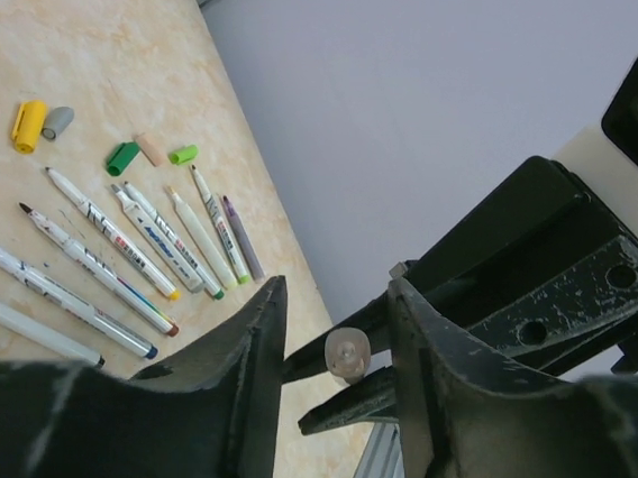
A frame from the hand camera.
what is distance of the point at column 194, row 454 to the camera
Answer in meters.
approx. 0.060 metres
Could you figure out which of the point at column 446, row 125 and the point at column 147, row 293 is farther away?
the point at column 446, row 125
Which is the more faraway one, the point at column 436, row 232 or the point at column 262, row 460?
the point at column 436, row 232
What's the camera's distance to the point at column 543, row 277? Answer in meters.
approx. 0.147 metres
How far is the point at column 262, row 460 to the point at column 194, row 454? Answer in meters.
approx. 0.041 metres
Depth to the point at column 270, row 394, please. Answer in meters.
approx. 0.107 metres
I'd like to know the distance between the point at column 270, row 394 and the point at column 543, row 277. Answer in meters.
approx. 0.100 metres
